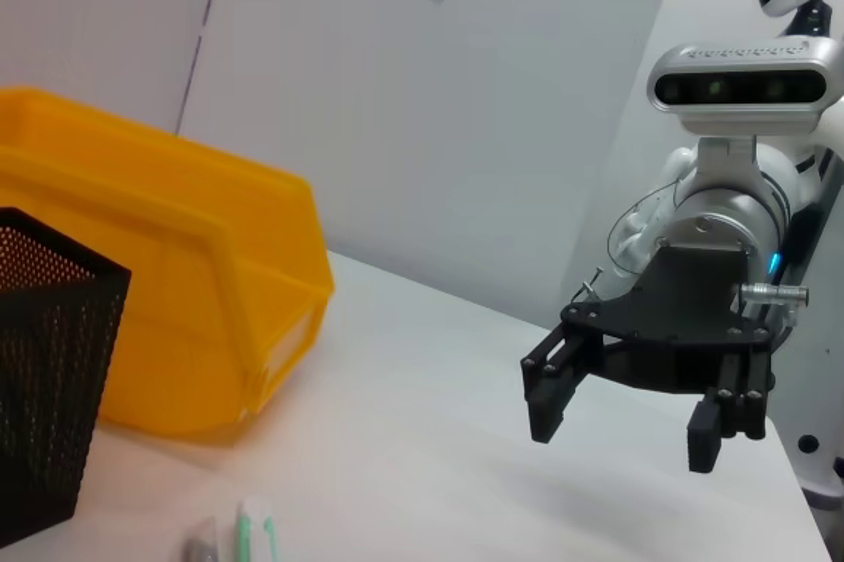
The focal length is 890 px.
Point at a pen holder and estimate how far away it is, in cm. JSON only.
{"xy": [44, 389], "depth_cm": 32.7}
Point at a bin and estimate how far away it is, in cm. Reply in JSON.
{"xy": [162, 285], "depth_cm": 42.1}
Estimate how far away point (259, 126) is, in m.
0.868
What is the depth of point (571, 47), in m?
0.817
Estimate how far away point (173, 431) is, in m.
0.442
